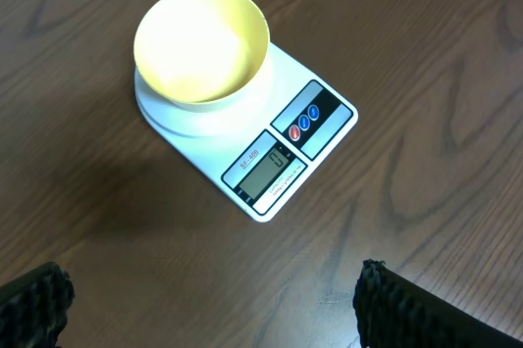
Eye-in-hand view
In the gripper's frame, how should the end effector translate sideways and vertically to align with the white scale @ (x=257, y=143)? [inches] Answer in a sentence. Aligning the claw with the white scale @ (x=257, y=143) in the gripper's own frame takes 1.6 inches right and 1.6 inches down.
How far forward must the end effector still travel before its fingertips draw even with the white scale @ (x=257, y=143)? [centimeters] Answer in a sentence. The forward distance from the fingertips along the gripper's pointing direction to the white scale @ (x=257, y=143) is 22.3 centimeters.
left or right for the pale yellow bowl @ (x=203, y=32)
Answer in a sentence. For alignment with the pale yellow bowl @ (x=203, y=32), the direction of travel is left.
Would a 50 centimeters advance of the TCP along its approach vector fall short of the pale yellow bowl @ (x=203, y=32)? No.
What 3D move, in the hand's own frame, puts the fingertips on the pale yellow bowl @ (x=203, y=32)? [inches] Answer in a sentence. The fingertips will meet the pale yellow bowl @ (x=203, y=32) after a gripper-frame move of 0.5 inches left, 2.2 inches up and 11.1 inches forward.
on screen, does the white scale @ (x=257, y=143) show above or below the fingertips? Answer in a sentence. In the picture, the white scale @ (x=257, y=143) is above the fingertips.
